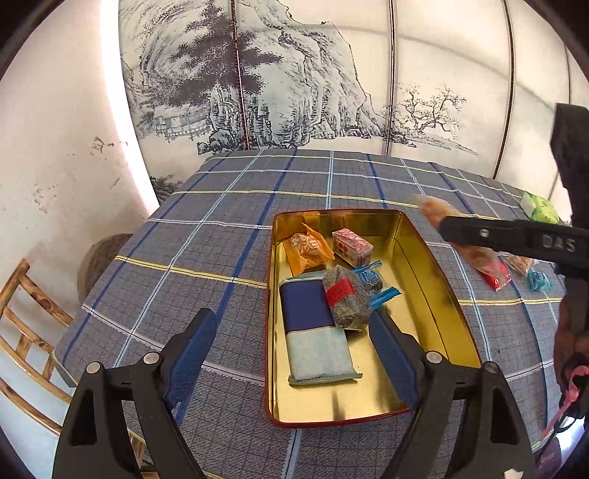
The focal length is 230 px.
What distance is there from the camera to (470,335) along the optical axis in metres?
0.142

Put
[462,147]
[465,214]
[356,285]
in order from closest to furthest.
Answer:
[356,285] < [465,214] < [462,147]

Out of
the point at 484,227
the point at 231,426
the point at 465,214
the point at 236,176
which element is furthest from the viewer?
the point at 236,176

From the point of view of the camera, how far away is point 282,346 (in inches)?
8.05

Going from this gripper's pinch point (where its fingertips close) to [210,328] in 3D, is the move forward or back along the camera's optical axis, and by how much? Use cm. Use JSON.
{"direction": "back", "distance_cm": 3.1}

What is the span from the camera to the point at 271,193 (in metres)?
0.424

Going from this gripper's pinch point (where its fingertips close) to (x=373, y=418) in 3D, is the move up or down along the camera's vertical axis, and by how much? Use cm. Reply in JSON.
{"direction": "down", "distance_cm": 7.5}

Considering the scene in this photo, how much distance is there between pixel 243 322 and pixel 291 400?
96 mm

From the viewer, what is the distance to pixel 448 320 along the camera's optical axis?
18.1 cm

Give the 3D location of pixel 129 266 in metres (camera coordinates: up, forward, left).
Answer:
(-0.025, 0.294, 0.262)

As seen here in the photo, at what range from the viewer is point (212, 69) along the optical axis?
535 mm

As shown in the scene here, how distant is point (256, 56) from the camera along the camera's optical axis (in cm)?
51.0

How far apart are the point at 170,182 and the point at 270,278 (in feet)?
2.889

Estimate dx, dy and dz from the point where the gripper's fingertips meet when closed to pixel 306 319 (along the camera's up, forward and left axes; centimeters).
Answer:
(-3.0, 7.6, -1.3)

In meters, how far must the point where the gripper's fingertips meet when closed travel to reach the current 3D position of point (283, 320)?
0.090

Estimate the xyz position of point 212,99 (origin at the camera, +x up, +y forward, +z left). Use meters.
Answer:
(0.515, 0.613, 0.276)

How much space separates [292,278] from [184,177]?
31.96 inches

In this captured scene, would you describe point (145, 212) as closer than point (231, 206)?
No

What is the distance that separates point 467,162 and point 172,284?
3.176 ft

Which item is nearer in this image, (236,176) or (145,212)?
(236,176)

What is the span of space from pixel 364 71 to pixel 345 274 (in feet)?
2.246

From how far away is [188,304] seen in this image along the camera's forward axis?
0.242m

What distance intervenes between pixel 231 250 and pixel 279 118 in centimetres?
56.6

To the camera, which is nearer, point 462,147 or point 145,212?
point 462,147

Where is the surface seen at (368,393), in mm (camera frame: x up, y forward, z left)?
(-127, 165, -67)

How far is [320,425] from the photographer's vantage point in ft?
0.371

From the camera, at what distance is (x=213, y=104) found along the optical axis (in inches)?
24.71
